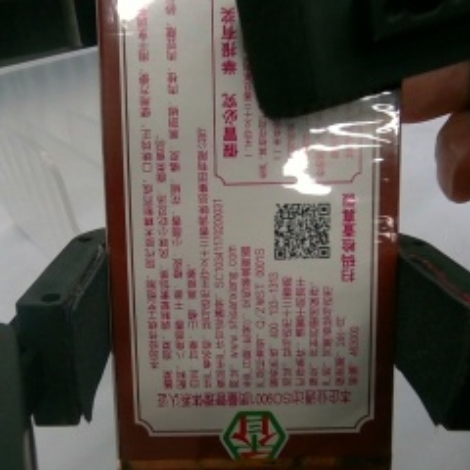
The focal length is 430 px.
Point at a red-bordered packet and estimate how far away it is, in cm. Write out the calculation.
Pixel: (251, 200)
Opposite edges: (108, 235), (396, 232)
Span in the image = √((396 - 108)² + (235 - 232)²) = 288 px
Real span ≈ 5.3 cm
Distance from the camera = focal length × real span / span in the image = 430 × 5.3 / 288 = 7.9 cm
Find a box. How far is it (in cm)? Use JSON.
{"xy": [28, 102], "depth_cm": 26.4}
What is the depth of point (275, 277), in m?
0.08
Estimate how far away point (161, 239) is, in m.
0.08
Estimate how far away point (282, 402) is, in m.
0.08
